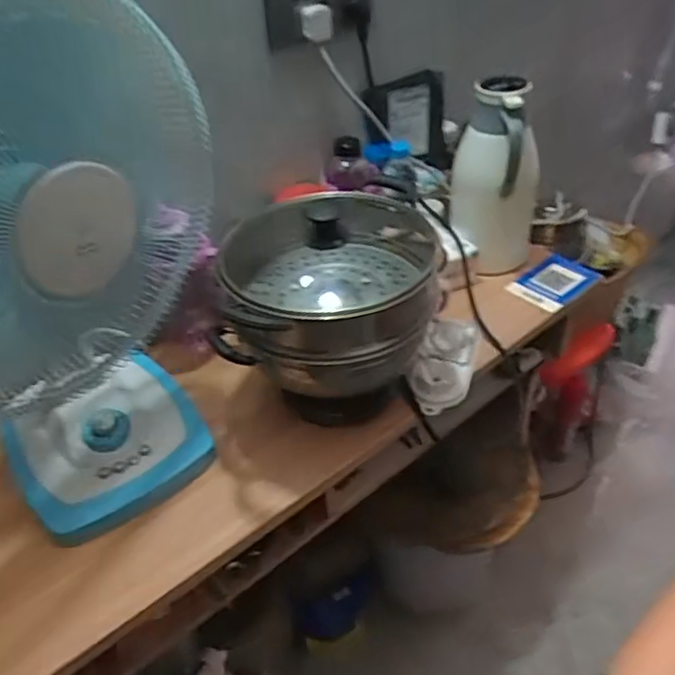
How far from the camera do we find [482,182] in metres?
0.968

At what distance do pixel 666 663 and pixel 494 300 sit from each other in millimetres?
722

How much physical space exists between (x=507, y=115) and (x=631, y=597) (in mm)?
1071

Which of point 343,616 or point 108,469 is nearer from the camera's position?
point 108,469

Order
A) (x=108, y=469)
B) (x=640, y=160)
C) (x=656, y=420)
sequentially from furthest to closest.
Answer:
(x=656, y=420), (x=640, y=160), (x=108, y=469)

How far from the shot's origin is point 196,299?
0.891m

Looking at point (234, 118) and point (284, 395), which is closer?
point (284, 395)

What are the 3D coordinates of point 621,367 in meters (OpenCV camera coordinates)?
(0.785, 0.082, 1.666)

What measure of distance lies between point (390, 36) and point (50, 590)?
0.935 metres

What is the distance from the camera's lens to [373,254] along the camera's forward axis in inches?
32.65

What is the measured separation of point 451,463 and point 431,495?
0.071m

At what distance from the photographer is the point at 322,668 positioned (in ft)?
3.913

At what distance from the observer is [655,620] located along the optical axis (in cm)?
34.1

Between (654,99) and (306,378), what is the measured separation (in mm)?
1790

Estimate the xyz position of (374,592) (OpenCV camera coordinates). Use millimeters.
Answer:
(78, 540, 1278)

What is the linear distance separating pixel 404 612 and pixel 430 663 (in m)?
0.106

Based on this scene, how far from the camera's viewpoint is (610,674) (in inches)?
12.80

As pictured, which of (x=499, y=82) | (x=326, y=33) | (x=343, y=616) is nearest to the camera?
(x=326, y=33)

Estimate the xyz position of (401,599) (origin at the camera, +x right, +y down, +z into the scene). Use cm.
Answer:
(13.8, 56.1, 129.0)

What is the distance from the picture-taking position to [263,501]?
2.460 feet

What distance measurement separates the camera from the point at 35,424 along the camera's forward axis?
763 millimetres

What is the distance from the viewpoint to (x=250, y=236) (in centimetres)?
79.8

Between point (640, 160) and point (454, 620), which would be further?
point (640, 160)
